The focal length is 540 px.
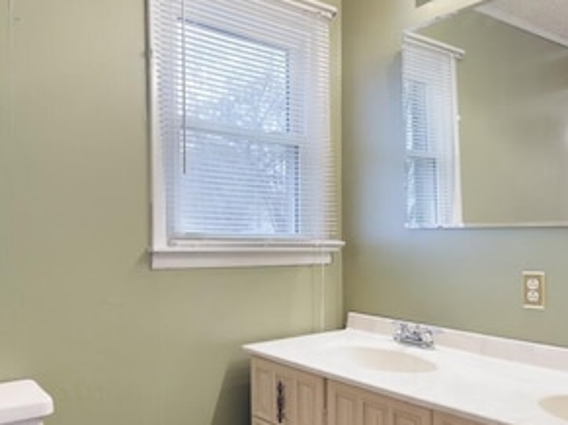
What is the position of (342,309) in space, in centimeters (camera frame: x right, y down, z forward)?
(26, 45, 241)

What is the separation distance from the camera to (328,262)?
7.73 ft

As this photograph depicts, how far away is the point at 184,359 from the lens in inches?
74.9

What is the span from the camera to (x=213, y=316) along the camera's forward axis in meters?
1.98

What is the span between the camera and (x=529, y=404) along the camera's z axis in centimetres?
133

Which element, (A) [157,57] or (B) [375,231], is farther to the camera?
(B) [375,231]

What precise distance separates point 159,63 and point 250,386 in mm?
1240

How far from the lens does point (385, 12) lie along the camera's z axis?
2.28 metres

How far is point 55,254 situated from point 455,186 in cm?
141

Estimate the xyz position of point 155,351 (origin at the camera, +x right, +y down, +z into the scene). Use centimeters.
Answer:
(-45, 50, 183)

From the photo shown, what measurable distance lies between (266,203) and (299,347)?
0.58m

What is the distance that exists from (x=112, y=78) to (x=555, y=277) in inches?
61.5

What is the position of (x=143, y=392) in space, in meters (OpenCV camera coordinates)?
(-0.49, 0.63, 1.80)

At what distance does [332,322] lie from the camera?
93.0 inches

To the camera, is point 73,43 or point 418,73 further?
point 418,73

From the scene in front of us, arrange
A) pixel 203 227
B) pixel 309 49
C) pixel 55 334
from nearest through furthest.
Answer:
pixel 55 334 < pixel 203 227 < pixel 309 49

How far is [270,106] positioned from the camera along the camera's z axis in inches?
85.8

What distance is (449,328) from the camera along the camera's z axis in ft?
6.47

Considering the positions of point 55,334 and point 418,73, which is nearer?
point 55,334

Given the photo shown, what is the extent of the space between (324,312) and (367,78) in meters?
1.02

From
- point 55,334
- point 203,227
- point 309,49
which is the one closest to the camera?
point 55,334

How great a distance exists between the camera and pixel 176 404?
188cm

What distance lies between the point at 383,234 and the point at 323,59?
793 mm
